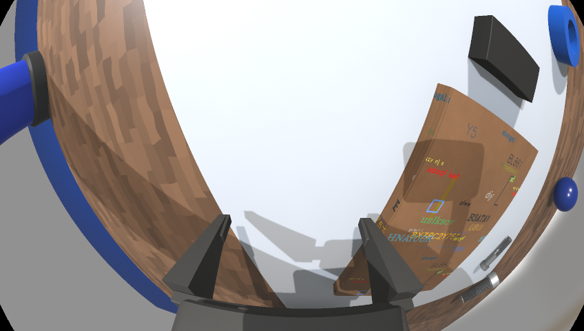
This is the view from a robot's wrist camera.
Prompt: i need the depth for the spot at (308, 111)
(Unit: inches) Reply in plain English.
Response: Approximately 4 in.

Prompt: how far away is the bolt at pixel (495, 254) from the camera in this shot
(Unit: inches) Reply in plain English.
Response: Roughly 6 in.

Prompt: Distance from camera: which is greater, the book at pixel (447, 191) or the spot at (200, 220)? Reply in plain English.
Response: The spot at (200, 220) is more distant.

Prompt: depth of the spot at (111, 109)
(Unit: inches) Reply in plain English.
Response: Around 4 in.

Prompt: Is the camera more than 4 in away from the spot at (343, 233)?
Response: yes

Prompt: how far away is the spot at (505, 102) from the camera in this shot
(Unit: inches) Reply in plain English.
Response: It's about 3 in away.

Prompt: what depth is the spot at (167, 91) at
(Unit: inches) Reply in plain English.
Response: About 4 in.

